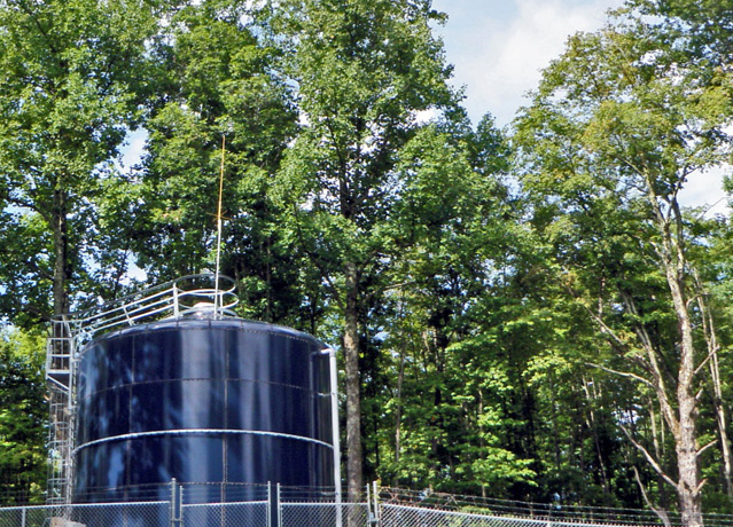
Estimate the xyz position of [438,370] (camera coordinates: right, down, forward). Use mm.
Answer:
(2608, 3965, 33752)

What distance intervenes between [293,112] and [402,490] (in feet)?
44.8

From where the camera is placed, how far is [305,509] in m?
18.9

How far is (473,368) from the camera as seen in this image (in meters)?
31.4

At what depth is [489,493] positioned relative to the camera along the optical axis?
2968cm

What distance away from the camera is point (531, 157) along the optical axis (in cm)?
2927

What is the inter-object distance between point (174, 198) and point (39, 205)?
14.9ft

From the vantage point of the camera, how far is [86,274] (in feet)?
104

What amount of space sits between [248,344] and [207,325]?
101cm

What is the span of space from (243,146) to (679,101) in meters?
13.4

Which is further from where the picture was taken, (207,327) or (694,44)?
(694,44)

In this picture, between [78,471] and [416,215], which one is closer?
[78,471]

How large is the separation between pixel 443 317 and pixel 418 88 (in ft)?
31.6

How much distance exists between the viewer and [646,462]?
39231 mm

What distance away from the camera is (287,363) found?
2053 cm

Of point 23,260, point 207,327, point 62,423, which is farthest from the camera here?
point 23,260

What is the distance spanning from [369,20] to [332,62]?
8.42ft

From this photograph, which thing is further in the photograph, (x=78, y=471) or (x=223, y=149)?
(x=223, y=149)

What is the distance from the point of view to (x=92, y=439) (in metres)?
20.0

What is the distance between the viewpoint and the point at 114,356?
20.2m

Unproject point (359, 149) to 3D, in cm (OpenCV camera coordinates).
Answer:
(-28, -367, 2990)

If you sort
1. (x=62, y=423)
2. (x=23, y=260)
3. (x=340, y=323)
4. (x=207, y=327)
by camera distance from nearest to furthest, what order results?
(x=207, y=327) < (x=62, y=423) < (x=23, y=260) < (x=340, y=323)

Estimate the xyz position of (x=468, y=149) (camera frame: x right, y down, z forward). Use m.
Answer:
(3.49, -3.96, 32.80)
